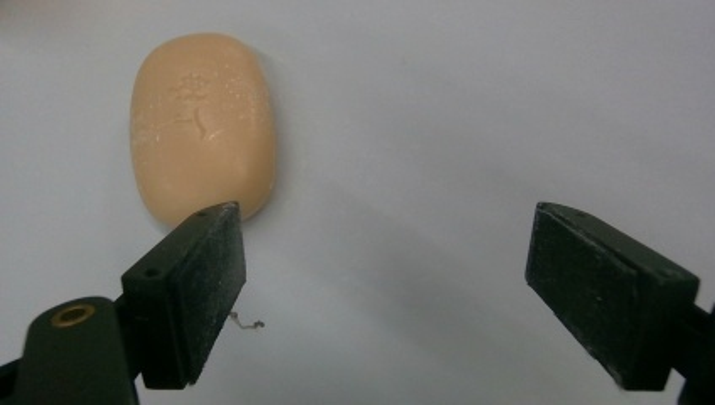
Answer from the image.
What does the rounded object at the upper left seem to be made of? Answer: Soap
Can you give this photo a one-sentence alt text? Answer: A rounded peach-coloured bar lies on a pale surface, with a robot's open gripper jaws in the foreground.
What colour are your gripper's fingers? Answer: Black
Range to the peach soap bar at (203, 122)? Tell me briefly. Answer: The peach soap bar at (203, 122) has a depth from the camera of 139 millimetres.
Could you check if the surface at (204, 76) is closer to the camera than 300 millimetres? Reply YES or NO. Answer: YES
